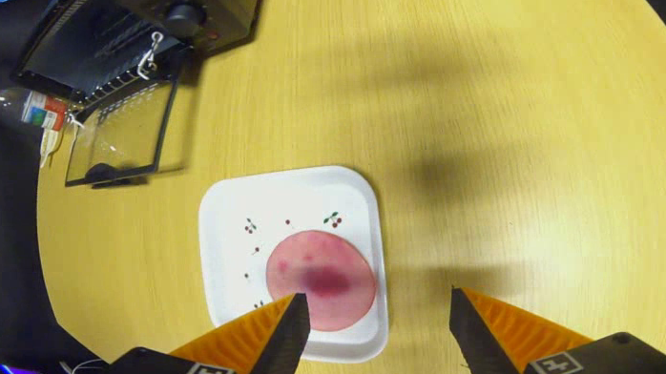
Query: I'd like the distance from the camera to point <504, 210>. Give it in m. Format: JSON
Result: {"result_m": 0.187}
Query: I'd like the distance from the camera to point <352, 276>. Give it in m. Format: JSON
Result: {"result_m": 0.212}
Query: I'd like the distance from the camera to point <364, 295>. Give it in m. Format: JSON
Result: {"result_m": 0.208}
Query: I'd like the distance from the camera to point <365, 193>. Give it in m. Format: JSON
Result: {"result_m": 0.217}
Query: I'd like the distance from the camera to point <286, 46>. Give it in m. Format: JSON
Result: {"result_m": 0.269}
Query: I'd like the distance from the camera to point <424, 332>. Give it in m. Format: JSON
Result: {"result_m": 0.197}
